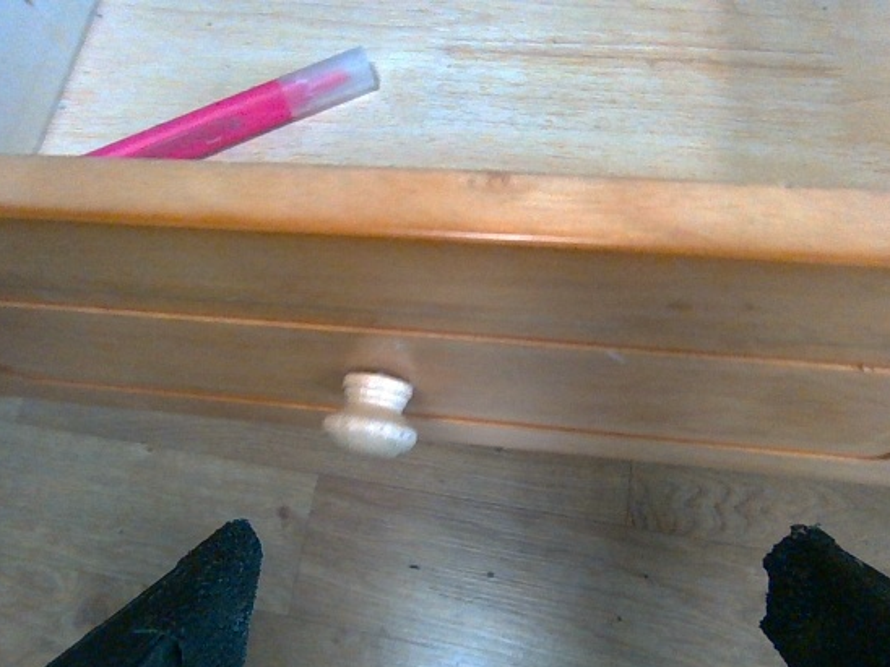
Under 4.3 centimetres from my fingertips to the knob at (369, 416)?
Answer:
No.
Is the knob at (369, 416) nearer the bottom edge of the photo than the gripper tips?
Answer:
No.
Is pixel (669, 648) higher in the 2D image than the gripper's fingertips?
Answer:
No.
